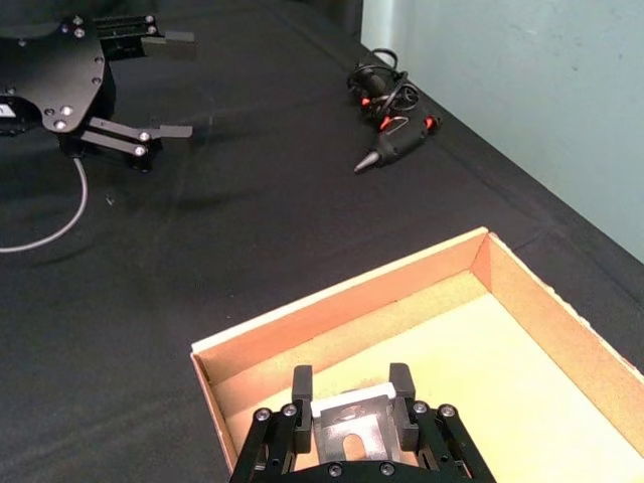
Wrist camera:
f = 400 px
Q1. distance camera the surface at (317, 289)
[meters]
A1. 0.278 m.

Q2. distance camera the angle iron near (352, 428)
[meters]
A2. 0.162 m.

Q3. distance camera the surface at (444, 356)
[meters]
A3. 0.247 m.

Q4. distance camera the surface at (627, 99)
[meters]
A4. 0.524 m.

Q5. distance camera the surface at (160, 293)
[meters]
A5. 0.268 m.

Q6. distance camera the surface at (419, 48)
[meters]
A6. 0.863 m.

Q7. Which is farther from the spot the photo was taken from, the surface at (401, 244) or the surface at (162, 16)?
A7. The surface at (162, 16).

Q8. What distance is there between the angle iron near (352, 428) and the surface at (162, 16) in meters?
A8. 0.642 m.

